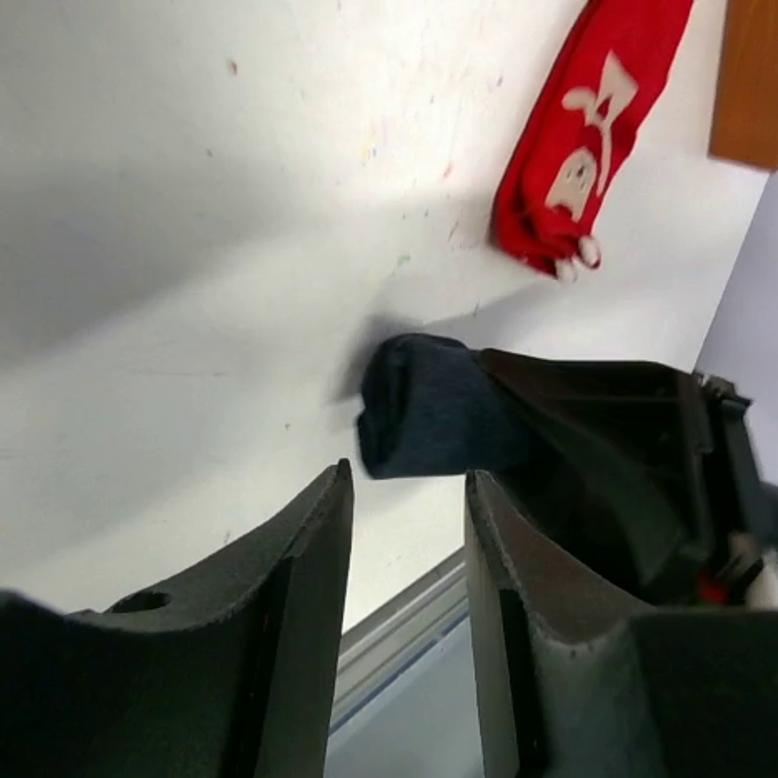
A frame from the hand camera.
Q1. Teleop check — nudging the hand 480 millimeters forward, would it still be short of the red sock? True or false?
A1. False

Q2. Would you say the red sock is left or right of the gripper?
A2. Right

